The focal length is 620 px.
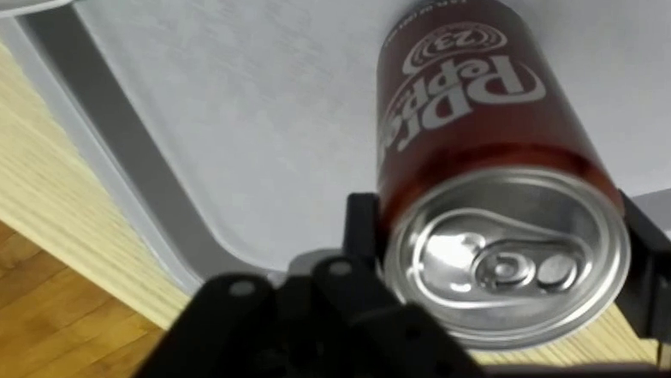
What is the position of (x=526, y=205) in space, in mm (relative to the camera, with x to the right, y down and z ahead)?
(41, 3, 132)

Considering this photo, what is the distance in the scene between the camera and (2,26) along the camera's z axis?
0.673ft

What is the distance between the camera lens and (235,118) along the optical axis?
0.780ft

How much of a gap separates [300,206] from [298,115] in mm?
43

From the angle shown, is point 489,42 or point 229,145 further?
point 229,145

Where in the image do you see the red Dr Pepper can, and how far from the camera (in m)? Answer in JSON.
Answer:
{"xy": [485, 141], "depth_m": 0.133}

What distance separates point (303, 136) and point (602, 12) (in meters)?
0.116

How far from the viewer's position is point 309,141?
0.242 m

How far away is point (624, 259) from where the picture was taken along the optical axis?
134mm

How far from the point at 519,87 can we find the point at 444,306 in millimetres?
56

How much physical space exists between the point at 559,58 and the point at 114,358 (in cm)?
145.6

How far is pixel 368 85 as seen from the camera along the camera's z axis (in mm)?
225

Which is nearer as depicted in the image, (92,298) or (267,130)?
(267,130)

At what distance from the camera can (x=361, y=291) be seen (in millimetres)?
112

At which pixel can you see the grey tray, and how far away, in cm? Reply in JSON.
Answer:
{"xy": [261, 141], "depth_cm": 24.3}

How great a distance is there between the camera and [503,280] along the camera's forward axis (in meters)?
0.141

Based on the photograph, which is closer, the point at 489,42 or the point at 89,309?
the point at 489,42

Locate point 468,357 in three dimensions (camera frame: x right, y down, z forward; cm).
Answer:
(1.9, 2.3, 8.7)

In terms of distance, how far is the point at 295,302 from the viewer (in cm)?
11.9
